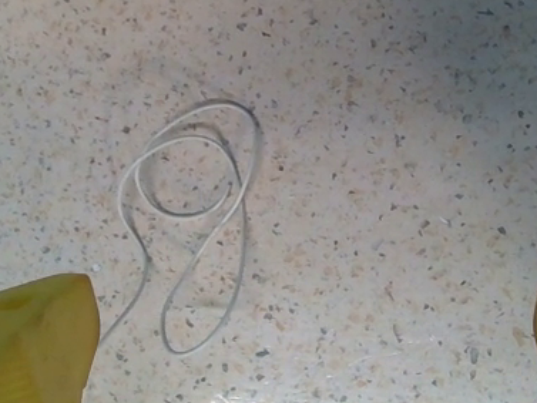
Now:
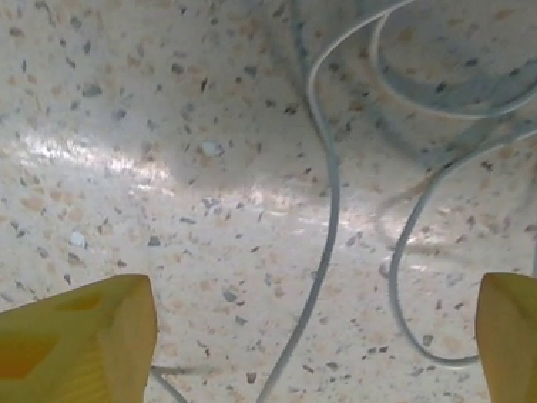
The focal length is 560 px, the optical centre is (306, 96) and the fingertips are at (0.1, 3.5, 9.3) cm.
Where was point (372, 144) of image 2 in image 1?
[163, 245]
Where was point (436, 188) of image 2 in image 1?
[198, 262]
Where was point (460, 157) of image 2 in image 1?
[204, 240]
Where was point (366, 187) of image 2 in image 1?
[166, 270]
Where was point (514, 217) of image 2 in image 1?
[243, 271]
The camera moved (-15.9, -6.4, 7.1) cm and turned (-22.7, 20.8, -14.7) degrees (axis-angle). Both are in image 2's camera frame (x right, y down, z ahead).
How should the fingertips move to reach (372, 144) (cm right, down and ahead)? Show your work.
In image 1: (163, 245)
Lens distortion: small
Without the rotation = (163, 245) rotated by (22.7, -20.8, 14.7) degrees = (-95, -53)
Parallax in x = -95 − 372 = -467 px
Pixels from centre = -95 − 306 = -401 px
Depth = (focal length × move right − pixels from centre × move ahead) ÷ parallax = (560 × (-15.9) − (-401) × 7.1) ÷ (-467) = (-8904 − (-2847.1)) ÷ (-467) = -6056.9 ÷ (-467) = 13.0 cm
Right of the camera = (x − centre x) × depth ÷ focal length = (372 − 306) × 13.0 ÷ 560 = 1.5 cm
Down from the camera = (y − centre y) × depth ÷ focal length = (144 − 96) × 13.0 ÷ 560 = 1.1 cm
From the fingertips = (right, down, depth) − fingertips = (1.5, 1.1, 13.0) − (0.1, 3.5, 9.3) = (1.4, -2.4, 3.7) cm
Between the fingers? no
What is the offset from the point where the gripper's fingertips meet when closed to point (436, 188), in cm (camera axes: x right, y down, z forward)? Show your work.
In image 1: (198, 262)
Lens distortion: small
Without the rotation = (198, 262) rotated by (22.7, -20.8, 14.7) degrees = (-49, -23)
Parallax in x = -49 − 436 = -485 px
Pixels from centre = -49 − 306 = -355 px
Depth = (focal length × move right − pixels from centre × move ahead) ÷ parallax = (560 × (-15.9) − (-355) × 7.1) ÷ (-485) = (-8904 − (-2520.5)) ÷ (-485) = -6383.5 ÷ (-485) = 13.2 cm
Right of the camera = (x − centre x) × depth ÷ focal length = (436 − 306) × 13.2 ÷ 560 = 3.1 cm
Down from the camera = (y − centre y) × depth ÷ focal length = (188 − 96) × 13.2 ÷ 560 = 2.2 cm
From the fingertips = (right, down, depth) − fingertips = (3.1, 2.2, 13.2) − (0.1, 3.5, 9.3) = (3.0, -1.3, 3.9) cm
Between the fingers? no
